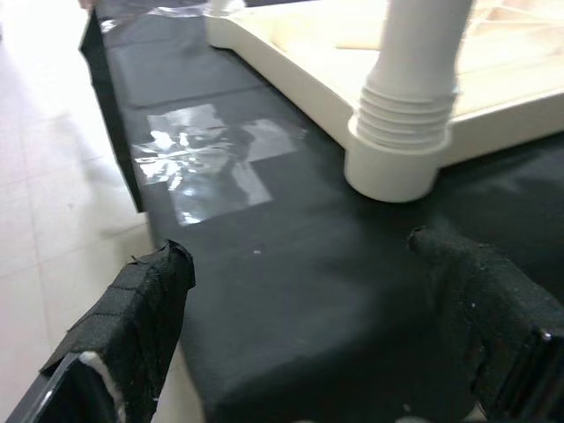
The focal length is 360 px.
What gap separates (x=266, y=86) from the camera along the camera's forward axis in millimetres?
339

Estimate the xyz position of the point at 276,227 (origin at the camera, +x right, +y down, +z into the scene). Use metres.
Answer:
(-0.005, 0.010, 0.195)

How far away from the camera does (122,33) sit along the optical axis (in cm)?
48.9

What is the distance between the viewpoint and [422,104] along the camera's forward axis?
17.1cm

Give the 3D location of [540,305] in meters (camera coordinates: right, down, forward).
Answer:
(0.046, 0.017, 0.064)

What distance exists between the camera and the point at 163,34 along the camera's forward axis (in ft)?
1.57

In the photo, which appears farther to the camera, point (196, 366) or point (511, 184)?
point (511, 184)

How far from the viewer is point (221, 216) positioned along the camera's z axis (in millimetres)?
203

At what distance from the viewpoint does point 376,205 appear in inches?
8.09

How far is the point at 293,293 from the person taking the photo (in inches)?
6.39

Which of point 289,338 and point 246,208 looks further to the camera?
point 246,208

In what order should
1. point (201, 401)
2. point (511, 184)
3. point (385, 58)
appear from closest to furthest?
1. point (201, 401)
2. point (385, 58)
3. point (511, 184)

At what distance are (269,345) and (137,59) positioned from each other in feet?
1.26

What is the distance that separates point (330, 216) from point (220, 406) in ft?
0.36

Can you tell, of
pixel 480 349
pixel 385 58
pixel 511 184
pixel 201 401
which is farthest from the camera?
pixel 511 184

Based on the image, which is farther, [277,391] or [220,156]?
[220,156]

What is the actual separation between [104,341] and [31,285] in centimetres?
127.5

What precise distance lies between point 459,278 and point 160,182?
0.19 metres

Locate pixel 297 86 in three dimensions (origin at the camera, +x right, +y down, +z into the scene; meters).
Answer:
(0.010, -0.098, 0.285)

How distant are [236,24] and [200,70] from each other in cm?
7.3

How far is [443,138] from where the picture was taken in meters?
0.19

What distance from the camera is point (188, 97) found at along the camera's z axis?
1.062 ft

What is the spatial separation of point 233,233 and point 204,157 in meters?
0.08
